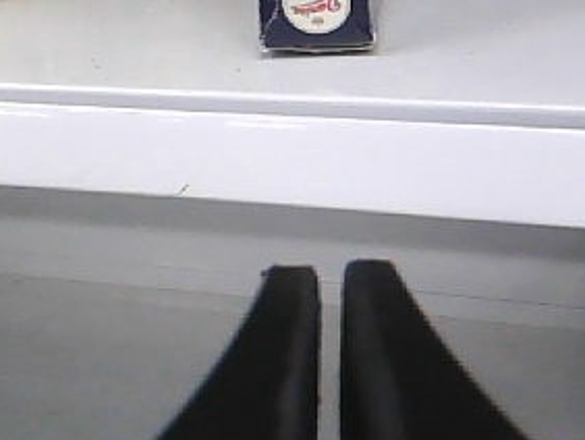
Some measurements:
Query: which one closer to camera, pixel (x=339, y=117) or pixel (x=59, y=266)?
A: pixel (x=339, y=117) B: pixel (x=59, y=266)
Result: A
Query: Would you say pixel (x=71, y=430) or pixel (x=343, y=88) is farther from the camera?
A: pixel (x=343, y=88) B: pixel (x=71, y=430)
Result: B
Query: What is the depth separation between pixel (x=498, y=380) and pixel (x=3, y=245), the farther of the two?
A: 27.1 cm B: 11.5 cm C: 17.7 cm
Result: C
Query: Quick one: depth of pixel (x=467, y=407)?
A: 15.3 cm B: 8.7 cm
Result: B
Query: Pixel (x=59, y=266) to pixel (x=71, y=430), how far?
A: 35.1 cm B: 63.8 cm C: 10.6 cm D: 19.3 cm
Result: D
